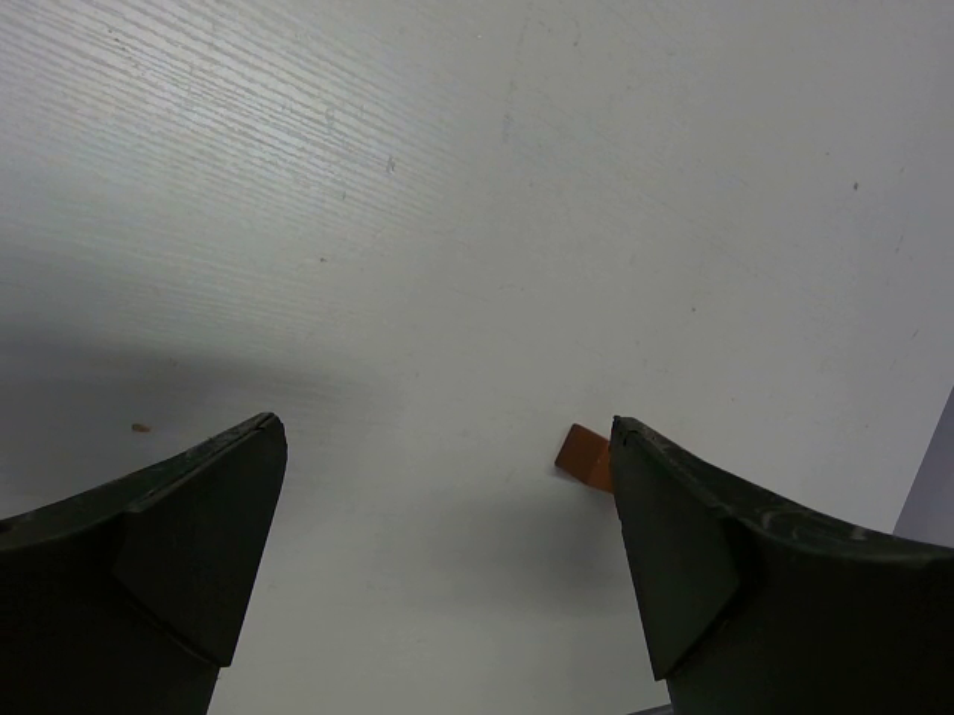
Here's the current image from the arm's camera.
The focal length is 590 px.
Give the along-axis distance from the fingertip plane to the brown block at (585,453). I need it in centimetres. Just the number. 10.2
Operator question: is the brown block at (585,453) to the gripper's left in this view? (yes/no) no
